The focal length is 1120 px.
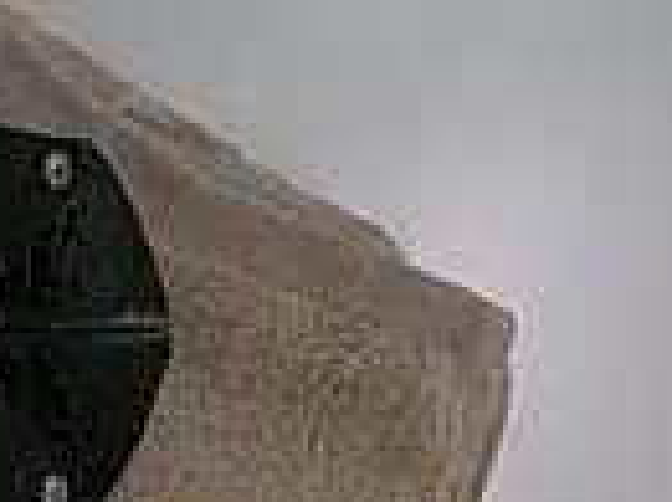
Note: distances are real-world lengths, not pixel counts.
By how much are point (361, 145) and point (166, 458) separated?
0.108 meters

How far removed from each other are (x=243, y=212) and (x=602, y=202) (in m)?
0.164

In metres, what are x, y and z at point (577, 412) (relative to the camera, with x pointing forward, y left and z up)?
(0.328, -0.073, -0.049)

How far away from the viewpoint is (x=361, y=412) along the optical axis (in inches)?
9.82

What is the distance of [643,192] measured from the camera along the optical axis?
382 millimetres

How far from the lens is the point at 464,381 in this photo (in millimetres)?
270

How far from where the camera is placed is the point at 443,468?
0.856 feet

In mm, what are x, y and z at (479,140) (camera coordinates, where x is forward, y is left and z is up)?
(328, -43, 32)

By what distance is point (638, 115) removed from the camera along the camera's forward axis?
391 millimetres

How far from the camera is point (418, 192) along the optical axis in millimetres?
305

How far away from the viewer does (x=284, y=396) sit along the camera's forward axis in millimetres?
239

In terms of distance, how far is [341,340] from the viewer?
0.248 m

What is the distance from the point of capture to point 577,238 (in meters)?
0.349

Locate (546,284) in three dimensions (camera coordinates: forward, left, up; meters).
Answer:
(0.332, -0.064, -0.010)
